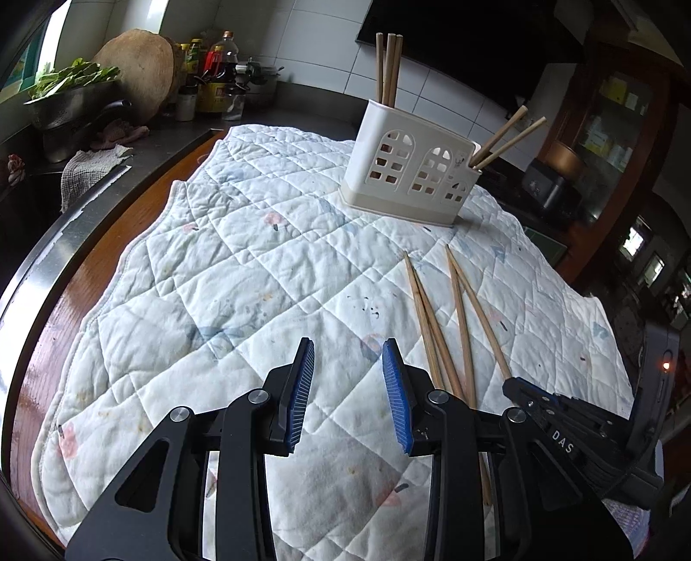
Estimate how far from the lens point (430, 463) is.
14.0 cm.

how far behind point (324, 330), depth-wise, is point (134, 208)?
4.8 cm.

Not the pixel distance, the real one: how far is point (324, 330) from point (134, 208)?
28.5 cm.

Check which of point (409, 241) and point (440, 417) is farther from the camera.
Point (409, 241).

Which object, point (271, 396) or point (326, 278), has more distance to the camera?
Point (326, 278).

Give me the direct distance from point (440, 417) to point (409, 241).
28.1 cm.

